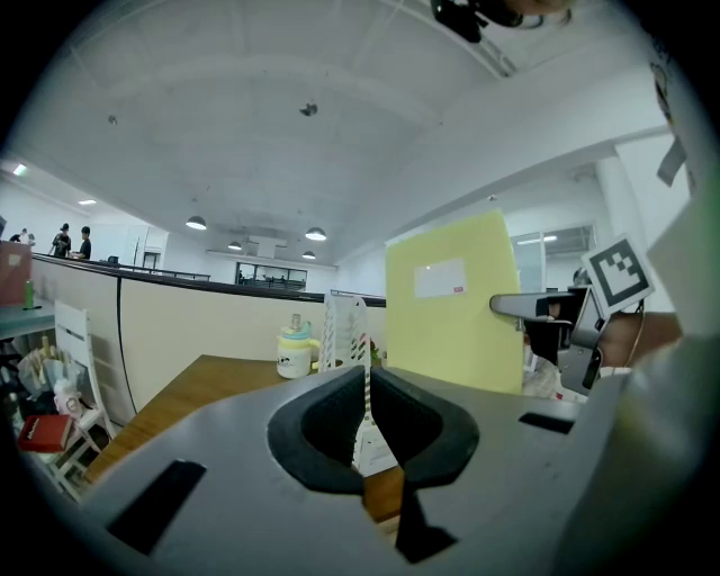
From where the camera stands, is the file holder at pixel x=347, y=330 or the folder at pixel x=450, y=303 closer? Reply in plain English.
Looking at the file holder at pixel x=347, y=330 and the folder at pixel x=450, y=303, what sits nearer the lens is the folder.
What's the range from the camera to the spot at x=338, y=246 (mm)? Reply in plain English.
Relative to the camera, the spot at x=338, y=246 sits at a depth of 5700 millimeters.
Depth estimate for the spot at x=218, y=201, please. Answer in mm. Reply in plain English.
In this image, the depth of the spot at x=218, y=201 is roughly 3557 millimeters.
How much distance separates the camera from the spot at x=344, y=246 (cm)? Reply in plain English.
Looking through the camera, the spot at x=344, y=246 is about 523.8 centimeters away.
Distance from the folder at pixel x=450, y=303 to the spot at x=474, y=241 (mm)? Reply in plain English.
The actual distance between the spot at x=474, y=241 and the folder at pixel x=450, y=303 is close to 100 millimeters.
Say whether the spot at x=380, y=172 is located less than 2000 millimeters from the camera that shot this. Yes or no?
no
